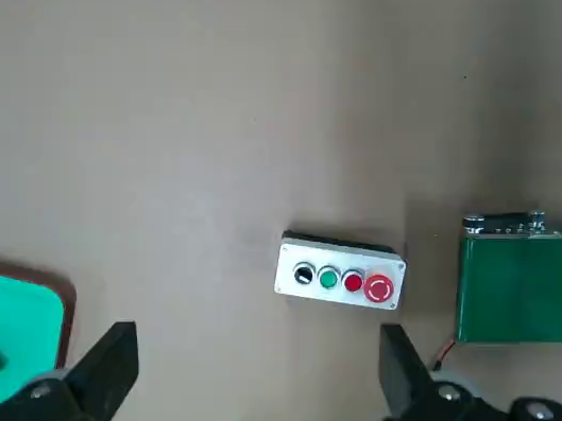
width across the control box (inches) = 3.2
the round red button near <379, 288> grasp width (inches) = 1.5
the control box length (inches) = 6.7
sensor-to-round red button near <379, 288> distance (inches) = 21.1
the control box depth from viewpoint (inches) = 21.8
